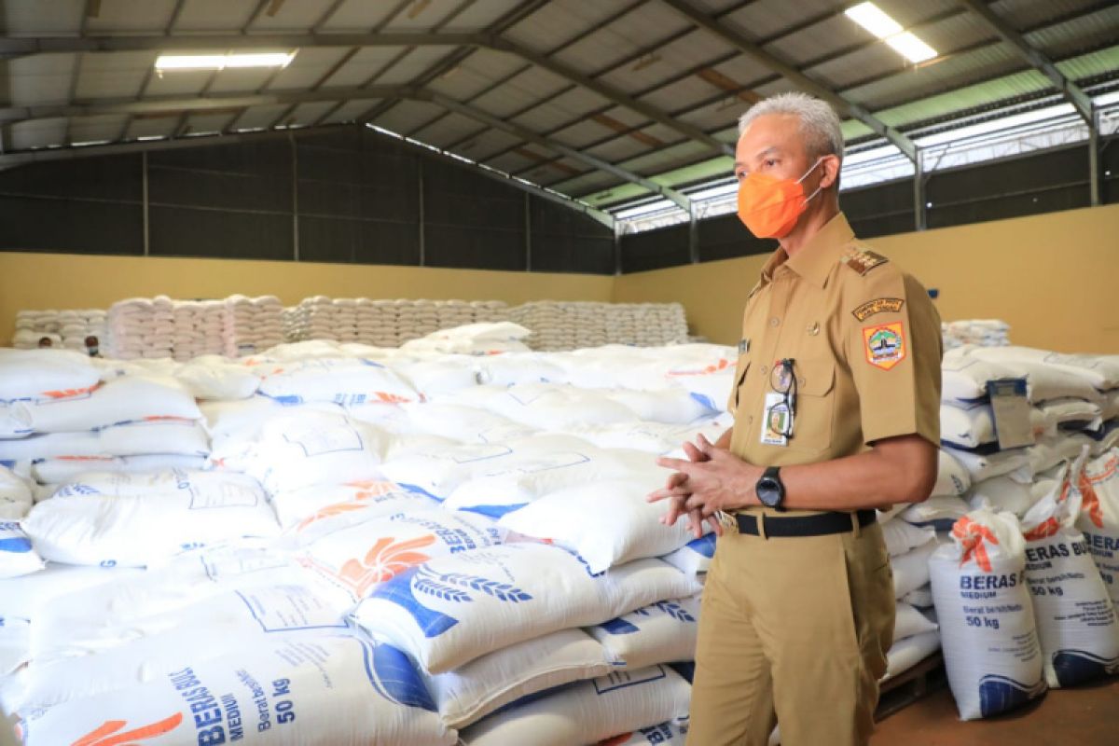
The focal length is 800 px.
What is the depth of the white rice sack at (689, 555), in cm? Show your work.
Edges: (669, 563), (715, 536)
True span: about 12.3 cm
Apparent span = sqrt((715 - 669)^2 + (563 - 536)^2) = 53 px
Distance from the camera = focal length * true span / apparent span = 800 * 12.3 / 53 = 185.7 cm
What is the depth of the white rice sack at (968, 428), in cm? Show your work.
Edges: (940, 426), (993, 426)
True span: about 17.1 cm
Apparent span = 993 - 940 = 53 px
Distance from the camera = focal length * true span / apparent span = 800 * 17.1 / 53 = 258.1 cm
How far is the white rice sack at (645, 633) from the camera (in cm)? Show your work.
Edges: (589, 632), (699, 610)
True span: about 23.9 cm
Apparent span = sqrt((699 - 589)^2 + (632 - 610)^2) = 112 px
Distance from the camera = focal length * true span / apparent span = 800 * 23.9 / 112 = 170.7 cm
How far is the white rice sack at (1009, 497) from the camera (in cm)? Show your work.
Edges: (966, 495), (1042, 497)
True span: about 26.0 cm
Apparent span = sqrt((1042 - 966)^2 + (497 - 495)^2) = 76 px
Distance from the camera = focal length * true span / apparent span = 800 * 26.0 / 76 = 273.7 cm
